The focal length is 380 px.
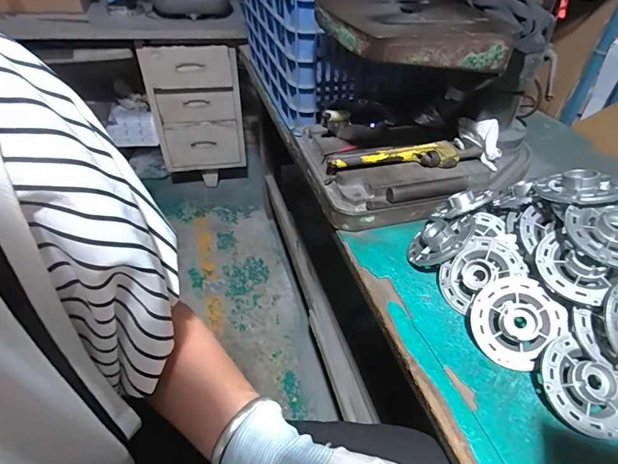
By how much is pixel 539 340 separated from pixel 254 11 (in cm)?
105.9

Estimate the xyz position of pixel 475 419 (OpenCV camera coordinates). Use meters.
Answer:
(0.181, 0.204, 0.401)

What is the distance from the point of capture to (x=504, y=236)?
538mm

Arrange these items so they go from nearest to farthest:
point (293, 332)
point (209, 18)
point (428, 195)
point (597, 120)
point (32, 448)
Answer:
1. point (32, 448)
2. point (428, 195)
3. point (597, 120)
4. point (293, 332)
5. point (209, 18)

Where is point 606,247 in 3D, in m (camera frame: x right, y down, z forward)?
(0.352, 0.018, 0.429)

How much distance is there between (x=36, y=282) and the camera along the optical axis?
0.208 meters

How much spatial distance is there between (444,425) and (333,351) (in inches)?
25.25

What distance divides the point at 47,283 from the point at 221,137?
158.9cm

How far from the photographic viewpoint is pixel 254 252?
1640 millimetres

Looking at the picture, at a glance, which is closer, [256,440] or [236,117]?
[256,440]

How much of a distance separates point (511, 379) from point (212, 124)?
1541 mm

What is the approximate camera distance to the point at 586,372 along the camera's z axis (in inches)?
15.95

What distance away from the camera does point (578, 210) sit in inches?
18.18

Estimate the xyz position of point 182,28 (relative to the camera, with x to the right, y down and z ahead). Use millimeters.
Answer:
(-471, -768, 1509)

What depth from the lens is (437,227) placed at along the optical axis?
57.9 cm

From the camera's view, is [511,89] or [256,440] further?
[511,89]

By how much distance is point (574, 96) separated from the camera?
96.4 cm

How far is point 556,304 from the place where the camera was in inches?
17.76

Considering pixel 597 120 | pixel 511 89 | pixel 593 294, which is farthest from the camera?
pixel 597 120

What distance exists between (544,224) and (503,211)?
0.072 metres

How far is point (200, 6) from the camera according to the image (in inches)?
60.71

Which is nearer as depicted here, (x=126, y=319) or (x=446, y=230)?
(x=126, y=319)

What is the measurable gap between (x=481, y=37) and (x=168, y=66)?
4.293 ft
